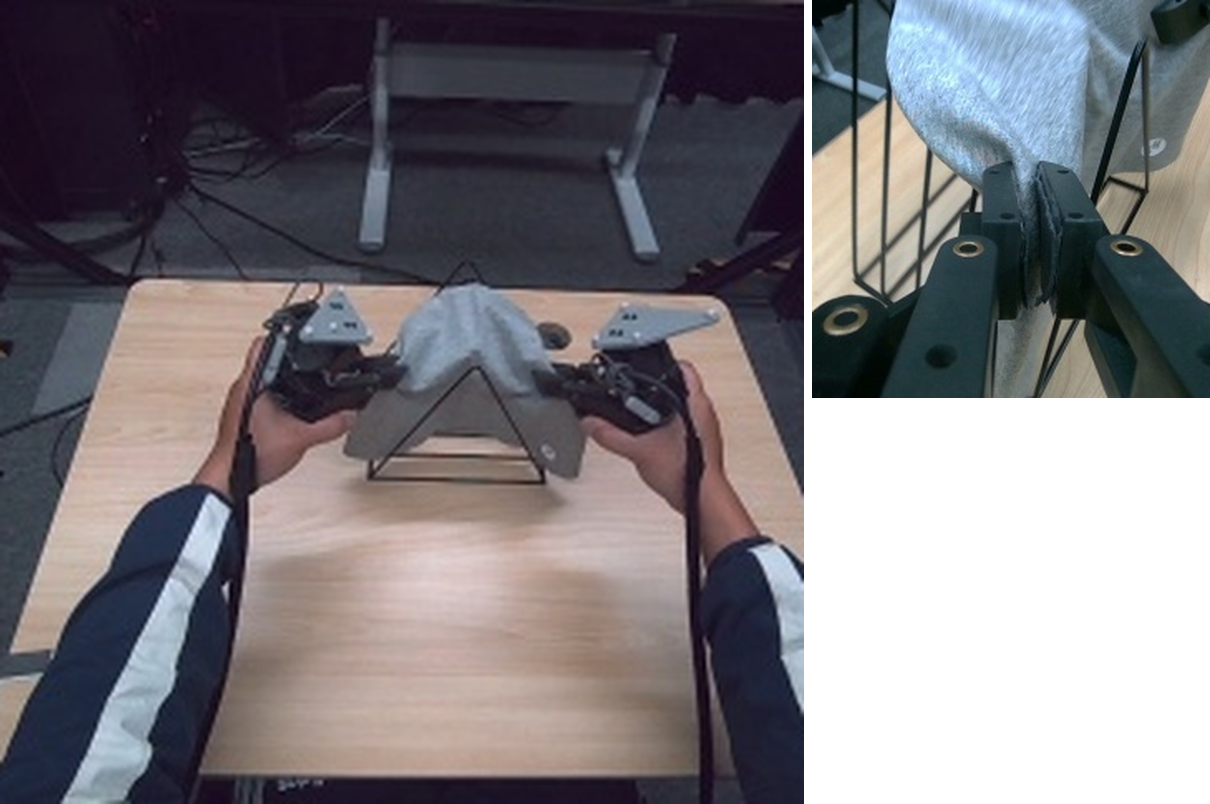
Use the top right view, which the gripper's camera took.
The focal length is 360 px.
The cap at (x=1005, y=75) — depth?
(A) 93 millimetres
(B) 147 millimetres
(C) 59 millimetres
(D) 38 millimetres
(B) 147 millimetres
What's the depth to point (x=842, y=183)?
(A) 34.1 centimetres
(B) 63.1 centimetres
(A) 34.1 centimetres
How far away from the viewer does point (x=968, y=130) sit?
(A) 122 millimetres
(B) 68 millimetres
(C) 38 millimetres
(A) 122 millimetres
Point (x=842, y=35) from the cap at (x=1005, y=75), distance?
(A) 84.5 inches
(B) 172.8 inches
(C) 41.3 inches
(A) 84.5 inches
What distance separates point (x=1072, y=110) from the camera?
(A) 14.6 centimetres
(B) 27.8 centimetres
(A) 14.6 centimetres
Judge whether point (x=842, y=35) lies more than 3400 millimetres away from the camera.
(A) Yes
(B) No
(B) No
